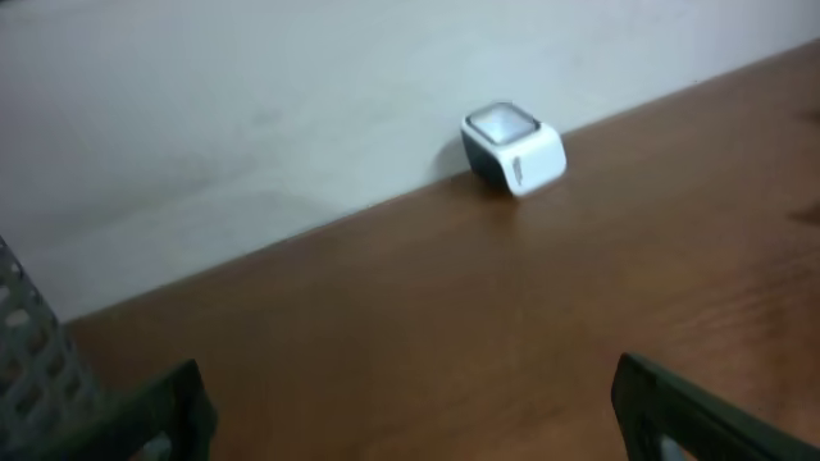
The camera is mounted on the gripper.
Do the fingers need to come up or go down in the wrist cam's view to aim at the grey slotted basket near column 49, row 389? -> down
How far does the TCP still need to travel forward to reach the level of the grey slotted basket near column 49, row 389 (millimeters)? -> 147
The gripper needs to line up with the grey slotted basket near column 49, row 389; what side-to-side move does that take (millimeters)? -> left by 263
